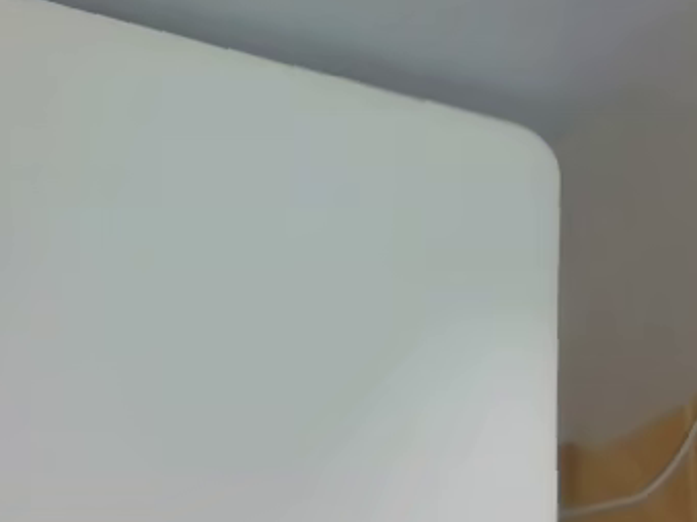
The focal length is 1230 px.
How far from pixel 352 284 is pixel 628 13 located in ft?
0.698

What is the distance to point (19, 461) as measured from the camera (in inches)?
21.76

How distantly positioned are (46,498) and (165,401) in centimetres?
7.0

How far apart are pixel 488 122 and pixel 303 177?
0.413 feet

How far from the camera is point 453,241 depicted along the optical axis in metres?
0.676

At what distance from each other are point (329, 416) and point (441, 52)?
0.234 meters

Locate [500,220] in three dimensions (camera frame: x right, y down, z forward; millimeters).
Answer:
(84, -22, 692)

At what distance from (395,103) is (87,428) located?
0.863 feet

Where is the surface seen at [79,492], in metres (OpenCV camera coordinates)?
(-0.120, 0.102, 0.554)

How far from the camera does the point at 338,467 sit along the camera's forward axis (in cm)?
59.7

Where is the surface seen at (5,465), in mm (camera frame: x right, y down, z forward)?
(-152, 90, 550)

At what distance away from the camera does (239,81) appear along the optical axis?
2.237 ft

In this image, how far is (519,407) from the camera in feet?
2.105

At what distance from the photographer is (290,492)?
1.917 feet

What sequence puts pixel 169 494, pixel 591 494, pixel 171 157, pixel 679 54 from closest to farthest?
1. pixel 169 494
2. pixel 171 157
3. pixel 679 54
4. pixel 591 494

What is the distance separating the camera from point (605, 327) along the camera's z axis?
1132mm

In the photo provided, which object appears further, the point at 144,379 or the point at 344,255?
the point at 344,255

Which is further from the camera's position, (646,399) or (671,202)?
(646,399)

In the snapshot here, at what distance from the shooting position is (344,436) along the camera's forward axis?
1.986 ft

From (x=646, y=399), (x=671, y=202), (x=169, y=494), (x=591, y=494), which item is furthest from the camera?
(x=591, y=494)

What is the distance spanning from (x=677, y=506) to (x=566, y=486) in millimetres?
146

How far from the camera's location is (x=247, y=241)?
63.7 cm

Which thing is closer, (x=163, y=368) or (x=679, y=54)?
(x=163, y=368)
